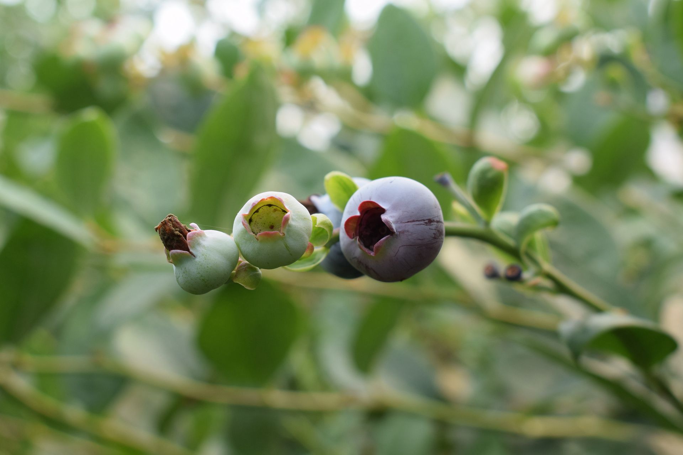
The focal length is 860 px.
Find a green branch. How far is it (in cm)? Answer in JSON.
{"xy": [296, 402], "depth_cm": 24.1}
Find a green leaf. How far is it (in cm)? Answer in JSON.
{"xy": [233, 149], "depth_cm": 18.3}
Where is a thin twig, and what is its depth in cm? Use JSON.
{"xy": [419, 297], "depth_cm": 20.1}
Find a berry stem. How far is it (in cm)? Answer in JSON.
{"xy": [534, 259], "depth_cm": 12.7}
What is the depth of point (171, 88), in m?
0.24
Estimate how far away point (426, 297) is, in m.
0.20
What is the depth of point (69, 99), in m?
0.25
